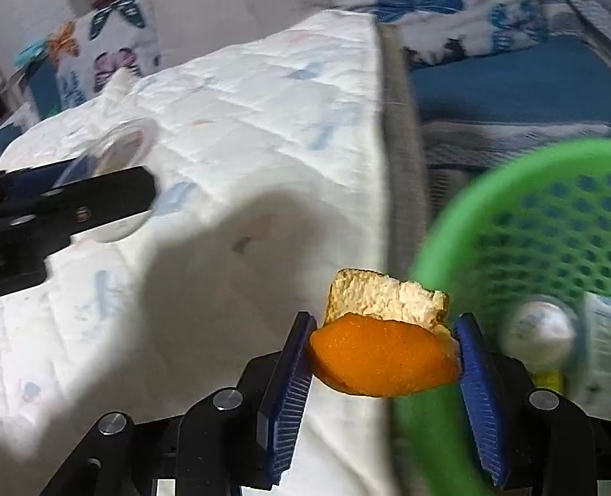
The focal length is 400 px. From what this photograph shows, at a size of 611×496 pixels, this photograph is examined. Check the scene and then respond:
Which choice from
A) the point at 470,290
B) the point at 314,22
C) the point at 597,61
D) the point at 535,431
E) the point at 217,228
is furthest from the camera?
the point at 597,61

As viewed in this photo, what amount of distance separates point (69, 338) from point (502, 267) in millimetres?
314

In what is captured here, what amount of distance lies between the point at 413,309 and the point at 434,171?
0.613 m

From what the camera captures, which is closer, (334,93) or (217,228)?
(217,228)

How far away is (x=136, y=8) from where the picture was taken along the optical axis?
1044 millimetres

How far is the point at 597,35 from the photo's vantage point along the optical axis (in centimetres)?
74.4

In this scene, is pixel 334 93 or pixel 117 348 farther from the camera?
pixel 334 93

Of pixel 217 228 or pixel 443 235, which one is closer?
pixel 443 235

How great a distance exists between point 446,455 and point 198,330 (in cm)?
14.5

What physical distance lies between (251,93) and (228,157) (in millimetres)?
108

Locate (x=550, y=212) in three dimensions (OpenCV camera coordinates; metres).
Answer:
(0.159, -0.022, 0.225)

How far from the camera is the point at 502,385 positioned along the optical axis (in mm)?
75

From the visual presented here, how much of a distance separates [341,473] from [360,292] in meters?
0.086

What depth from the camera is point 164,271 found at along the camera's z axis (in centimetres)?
25.8

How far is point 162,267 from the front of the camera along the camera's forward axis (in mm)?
262

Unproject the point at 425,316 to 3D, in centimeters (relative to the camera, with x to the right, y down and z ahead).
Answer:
(3.4, 2.0, 11.1)

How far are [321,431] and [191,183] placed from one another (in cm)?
22.4

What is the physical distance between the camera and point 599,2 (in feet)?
2.237

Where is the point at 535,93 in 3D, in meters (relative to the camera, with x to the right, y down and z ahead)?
(0.509, -0.352, 0.743)

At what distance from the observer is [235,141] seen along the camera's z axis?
0.336m

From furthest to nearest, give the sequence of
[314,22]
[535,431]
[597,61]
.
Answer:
[597,61], [314,22], [535,431]

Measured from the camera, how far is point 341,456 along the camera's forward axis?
152mm

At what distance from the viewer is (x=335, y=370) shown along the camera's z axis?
0.102 metres
